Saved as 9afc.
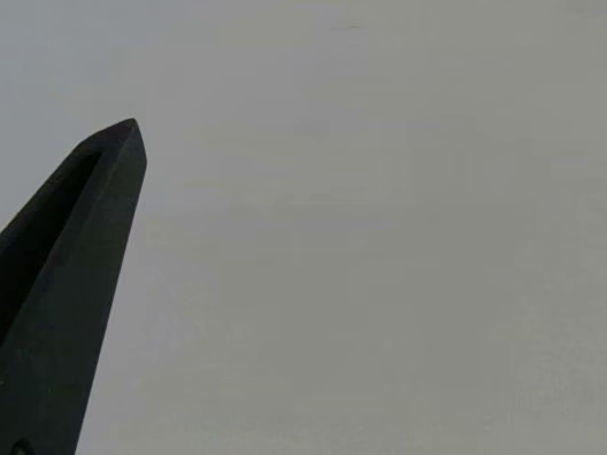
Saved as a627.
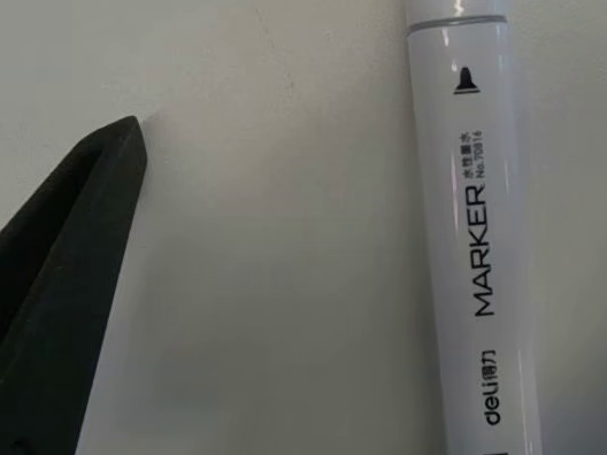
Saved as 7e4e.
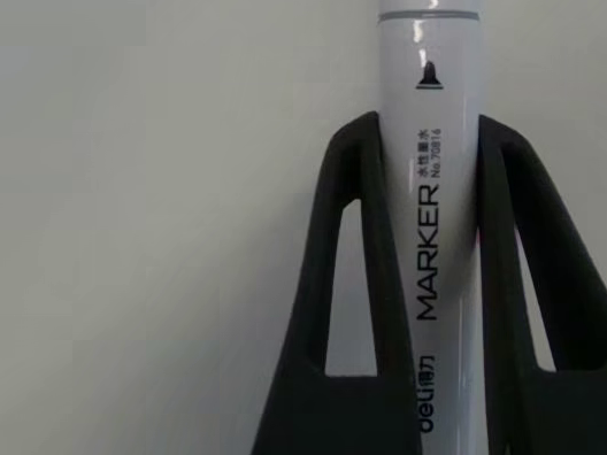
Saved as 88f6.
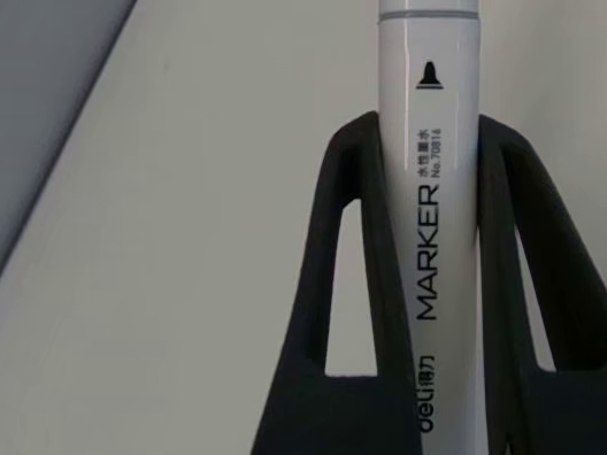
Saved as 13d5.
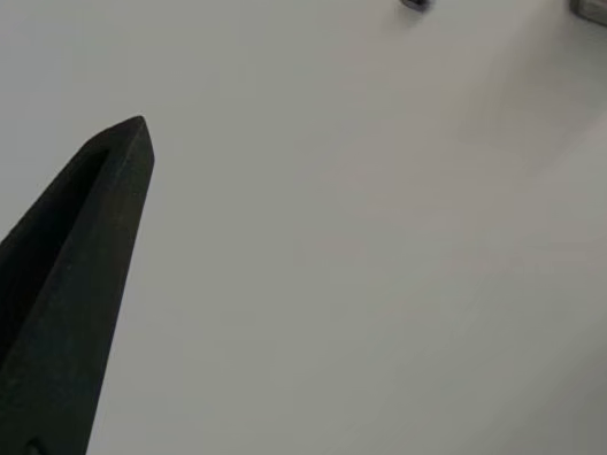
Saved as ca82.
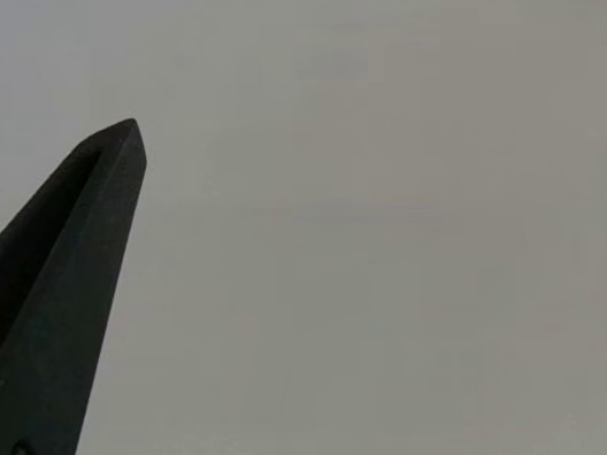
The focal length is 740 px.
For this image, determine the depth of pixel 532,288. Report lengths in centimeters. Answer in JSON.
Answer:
{"estimate_cm": 21.2}
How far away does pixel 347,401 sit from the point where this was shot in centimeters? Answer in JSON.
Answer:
{"estimate_cm": 19.3}
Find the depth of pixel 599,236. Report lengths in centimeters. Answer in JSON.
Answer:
{"estimate_cm": 22.4}
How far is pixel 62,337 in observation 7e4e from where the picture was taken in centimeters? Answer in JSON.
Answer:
{"estimate_cm": 16.0}
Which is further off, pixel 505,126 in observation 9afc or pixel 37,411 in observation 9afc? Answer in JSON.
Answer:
{"estimate": "pixel 505,126 in observation 9afc"}
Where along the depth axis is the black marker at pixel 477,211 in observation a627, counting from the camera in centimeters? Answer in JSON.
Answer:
{"estimate_cm": 11.3}
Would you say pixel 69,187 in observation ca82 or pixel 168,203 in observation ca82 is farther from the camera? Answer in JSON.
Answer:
{"estimate": "pixel 168,203 in observation ca82"}
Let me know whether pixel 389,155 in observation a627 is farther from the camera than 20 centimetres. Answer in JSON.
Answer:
{"estimate": false}
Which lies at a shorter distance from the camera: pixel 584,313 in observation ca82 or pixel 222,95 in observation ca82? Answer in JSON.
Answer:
{"estimate": "pixel 584,313 in observation ca82"}
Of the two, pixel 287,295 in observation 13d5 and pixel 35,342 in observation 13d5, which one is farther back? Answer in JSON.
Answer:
{"estimate": "pixel 287,295 in observation 13d5"}
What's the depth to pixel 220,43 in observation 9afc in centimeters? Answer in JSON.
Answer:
{"estimate_cm": 31.1}
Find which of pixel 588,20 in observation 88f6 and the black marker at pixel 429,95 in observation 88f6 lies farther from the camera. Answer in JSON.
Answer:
{"estimate": "pixel 588,20 in observation 88f6"}
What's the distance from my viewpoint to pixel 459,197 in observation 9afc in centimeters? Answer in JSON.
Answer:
{"estimate_cm": 23.9}
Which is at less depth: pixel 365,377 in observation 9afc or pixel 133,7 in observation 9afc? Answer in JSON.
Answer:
{"estimate": "pixel 365,377 in observation 9afc"}
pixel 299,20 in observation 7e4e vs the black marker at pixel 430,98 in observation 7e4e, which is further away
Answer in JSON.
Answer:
{"estimate": "pixel 299,20 in observation 7e4e"}
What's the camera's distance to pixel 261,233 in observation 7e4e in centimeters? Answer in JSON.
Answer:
{"estimate_cm": 15.3}
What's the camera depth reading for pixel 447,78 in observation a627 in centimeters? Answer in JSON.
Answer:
{"estimate_cm": 11.3}
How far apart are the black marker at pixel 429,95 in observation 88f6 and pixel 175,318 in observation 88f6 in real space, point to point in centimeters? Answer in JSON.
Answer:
{"estimate_cm": 16.9}
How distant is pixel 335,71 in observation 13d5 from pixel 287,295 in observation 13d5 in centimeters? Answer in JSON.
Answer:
{"estimate_cm": 10.6}
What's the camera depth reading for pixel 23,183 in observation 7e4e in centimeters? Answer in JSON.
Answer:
{"estimate_cm": 15.8}
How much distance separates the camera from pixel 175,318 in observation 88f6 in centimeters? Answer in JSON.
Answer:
{"estimate_cm": 26.2}
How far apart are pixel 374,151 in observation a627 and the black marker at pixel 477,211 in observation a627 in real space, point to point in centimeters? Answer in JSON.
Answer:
{"estimate_cm": 2.4}
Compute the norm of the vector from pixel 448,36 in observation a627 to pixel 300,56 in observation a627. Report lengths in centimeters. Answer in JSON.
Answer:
{"estimate_cm": 2.8}
